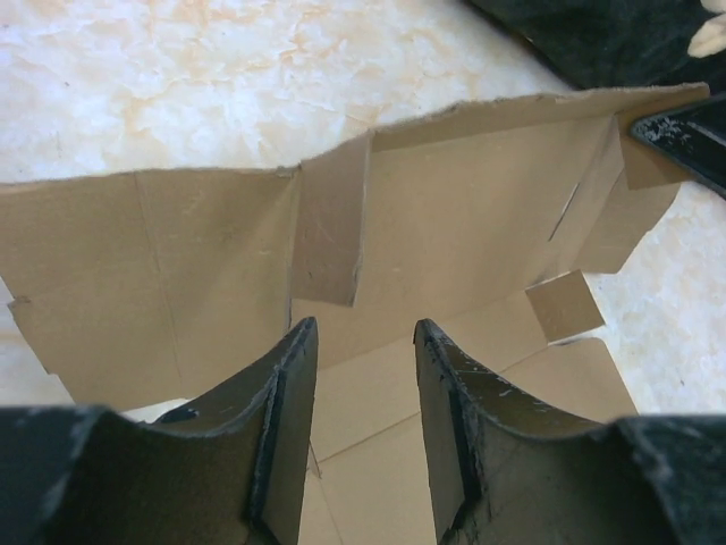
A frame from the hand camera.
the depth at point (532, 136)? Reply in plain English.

The depth is 27.3cm.

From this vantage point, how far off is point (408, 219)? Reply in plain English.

The depth is 27.0cm.

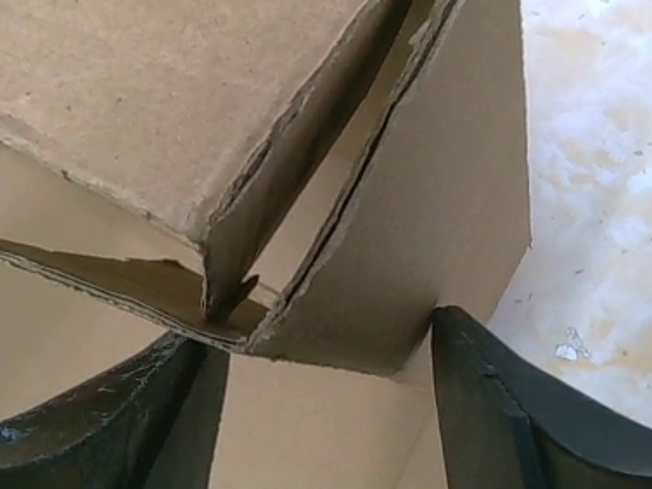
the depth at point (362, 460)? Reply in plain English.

The depth is 25.2cm.

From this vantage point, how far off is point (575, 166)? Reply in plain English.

The depth is 26.4cm.

